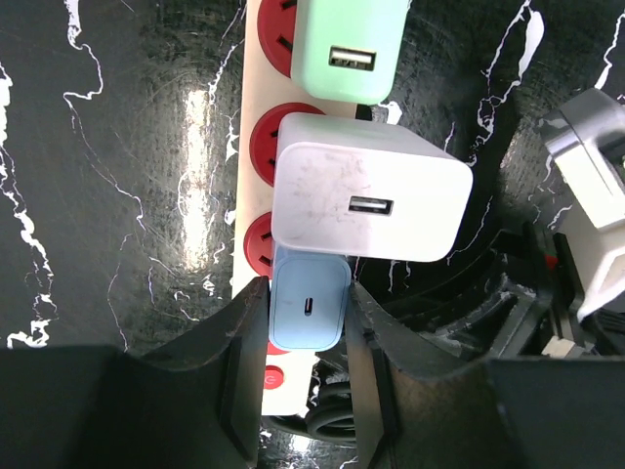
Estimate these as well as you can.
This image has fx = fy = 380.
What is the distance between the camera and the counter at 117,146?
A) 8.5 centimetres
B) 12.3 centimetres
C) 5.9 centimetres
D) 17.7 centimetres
D

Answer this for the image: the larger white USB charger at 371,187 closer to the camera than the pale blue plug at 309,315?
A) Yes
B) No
A

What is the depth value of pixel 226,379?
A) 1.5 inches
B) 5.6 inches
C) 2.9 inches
C

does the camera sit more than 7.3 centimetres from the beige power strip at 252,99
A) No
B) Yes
B

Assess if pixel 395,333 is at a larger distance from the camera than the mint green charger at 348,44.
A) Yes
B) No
B

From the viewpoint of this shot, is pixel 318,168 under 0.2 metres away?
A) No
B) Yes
B

